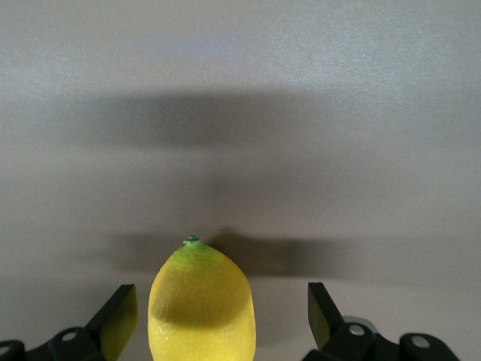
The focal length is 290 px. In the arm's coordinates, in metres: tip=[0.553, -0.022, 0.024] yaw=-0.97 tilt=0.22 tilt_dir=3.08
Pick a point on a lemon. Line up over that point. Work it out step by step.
Lemon: at (201, 299)
Spot straight below the gripper: (223, 287)
Gap right in the picture ≈ -0.010 m
Gap up in the picture ≈ 0.000 m
Picture right, in the arm's axes = (cos(yaw), sin(yaw)) = (cos(-0.97), sin(-0.97)) = (0.565, -0.825)
Picture up, in the arm's axes = (-sin(yaw), cos(yaw)) = (0.825, 0.565)
Move = gap right · picture right + gap up · picture up = -0.010 · (0.565, -0.825) + 0.000 · (0.825, 0.565) = (-0.006, 0.008) m
New position = tip + move = (0.553, -0.022) + (-0.006, 0.008) = (0.547, -0.014) m
Distance to move = √((-0.006)² + 0.008²) = 0.010 m
Lined up before the move (within 0.02 m)? 0.010 < 0.02, so yes
